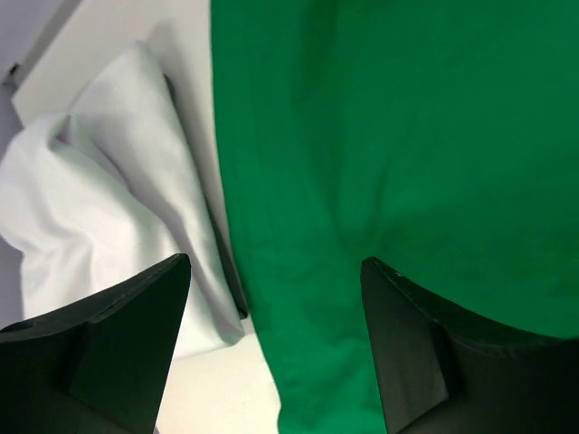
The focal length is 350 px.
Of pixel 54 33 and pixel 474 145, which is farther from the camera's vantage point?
pixel 54 33

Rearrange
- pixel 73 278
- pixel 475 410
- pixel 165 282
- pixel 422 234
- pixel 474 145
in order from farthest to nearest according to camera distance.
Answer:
pixel 73 278 → pixel 422 234 → pixel 474 145 → pixel 165 282 → pixel 475 410

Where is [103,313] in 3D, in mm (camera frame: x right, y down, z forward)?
(-44, 22, 84)

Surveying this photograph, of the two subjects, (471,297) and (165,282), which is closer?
(165,282)

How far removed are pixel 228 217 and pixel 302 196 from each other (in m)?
0.065

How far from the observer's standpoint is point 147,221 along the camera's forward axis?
229 millimetres

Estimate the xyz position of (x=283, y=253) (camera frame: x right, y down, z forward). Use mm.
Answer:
(-2, 21, 244)

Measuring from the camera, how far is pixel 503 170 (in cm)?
16.6

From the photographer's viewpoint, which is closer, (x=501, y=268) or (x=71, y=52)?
(x=501, y=268)

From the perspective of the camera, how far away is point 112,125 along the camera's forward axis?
23.6 cm

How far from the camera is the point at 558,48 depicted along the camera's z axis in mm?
146

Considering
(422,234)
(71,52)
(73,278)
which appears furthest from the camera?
(71,52)

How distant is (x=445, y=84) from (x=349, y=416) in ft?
0.721

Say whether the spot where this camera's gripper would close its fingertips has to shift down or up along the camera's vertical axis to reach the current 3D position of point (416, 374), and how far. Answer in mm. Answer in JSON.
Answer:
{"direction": "down", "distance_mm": 20}

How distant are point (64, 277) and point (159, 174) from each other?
118mm

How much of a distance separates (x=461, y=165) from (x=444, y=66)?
1.90 inches

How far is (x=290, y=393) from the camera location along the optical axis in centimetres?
26.9

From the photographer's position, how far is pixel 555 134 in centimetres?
15.3

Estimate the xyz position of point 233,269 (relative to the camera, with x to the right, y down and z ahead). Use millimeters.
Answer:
(-40, 36, 269)

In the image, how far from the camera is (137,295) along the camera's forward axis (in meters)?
0.099

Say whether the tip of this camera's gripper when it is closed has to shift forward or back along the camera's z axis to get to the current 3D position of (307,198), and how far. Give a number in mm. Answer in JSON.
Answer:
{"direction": "forward", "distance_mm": 75}

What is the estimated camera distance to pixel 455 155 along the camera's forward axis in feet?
0.574

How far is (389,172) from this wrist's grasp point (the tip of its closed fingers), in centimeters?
8.9

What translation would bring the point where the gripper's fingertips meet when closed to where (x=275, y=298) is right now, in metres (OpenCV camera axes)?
(-0.002, 0.038, 0.107)

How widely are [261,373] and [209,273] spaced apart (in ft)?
0.322

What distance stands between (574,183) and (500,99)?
0.049 metres

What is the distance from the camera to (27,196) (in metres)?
0.267
